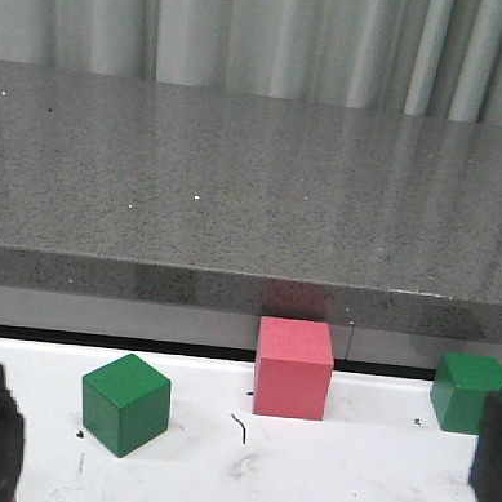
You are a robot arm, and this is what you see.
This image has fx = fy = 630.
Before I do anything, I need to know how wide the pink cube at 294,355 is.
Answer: 6.1 cm
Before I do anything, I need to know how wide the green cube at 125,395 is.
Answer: 7.3 cm
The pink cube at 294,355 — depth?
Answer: 50.6 cm
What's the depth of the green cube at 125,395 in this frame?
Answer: 45.9 cm
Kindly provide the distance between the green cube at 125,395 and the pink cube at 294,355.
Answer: 13.5 cm
